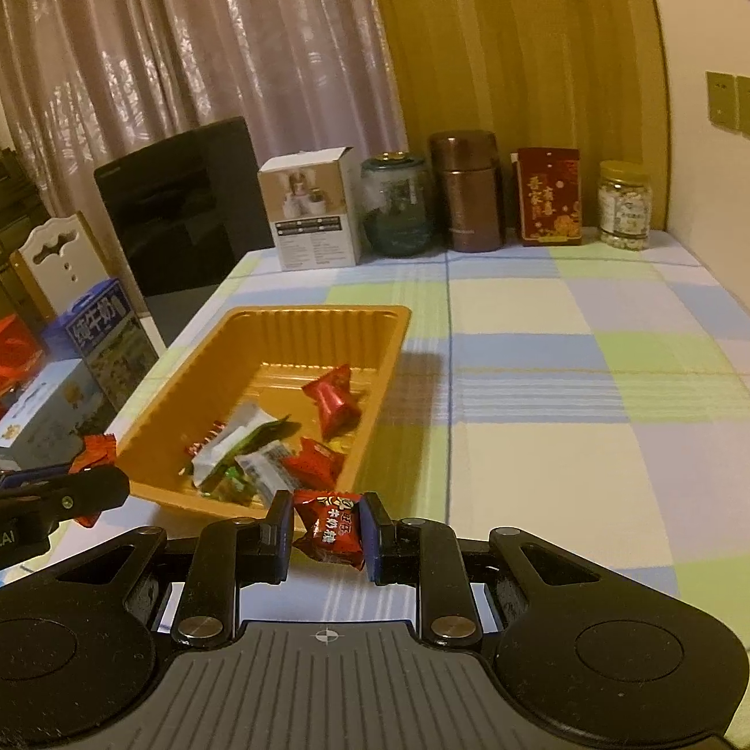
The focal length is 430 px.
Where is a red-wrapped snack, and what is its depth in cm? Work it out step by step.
Pixel: (328, 517)
Opposite edges: (328, 493), (328, 562)
Size in the image = 562 − 493 = 69 px
True size ≈ 2.1 cm
Depth = focal length × true size ÷ size in the image = 430 × 2.1 ÷ 69 = 13.1 cm
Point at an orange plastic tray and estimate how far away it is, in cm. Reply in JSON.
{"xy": [261, 355], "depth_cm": 50.6}
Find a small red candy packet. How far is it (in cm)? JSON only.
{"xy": [315, 467], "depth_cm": 31.5}
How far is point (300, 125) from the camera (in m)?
1.381
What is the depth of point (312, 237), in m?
0.666
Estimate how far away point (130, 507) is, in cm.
37.5
